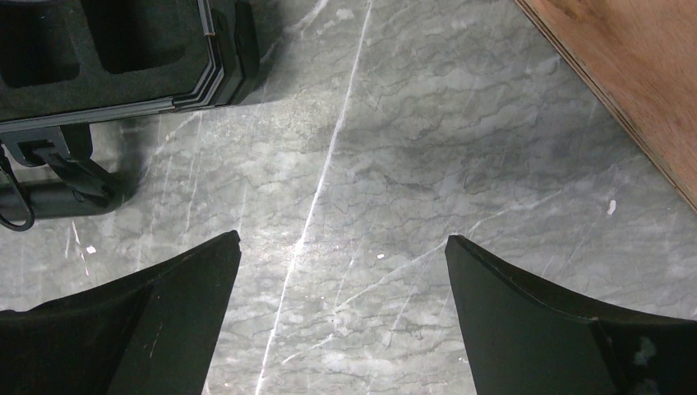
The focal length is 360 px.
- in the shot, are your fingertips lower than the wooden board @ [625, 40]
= yes
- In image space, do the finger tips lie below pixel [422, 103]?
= yes
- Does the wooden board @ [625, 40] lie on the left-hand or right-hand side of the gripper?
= right
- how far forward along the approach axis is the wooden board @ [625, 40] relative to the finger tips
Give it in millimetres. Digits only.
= 75
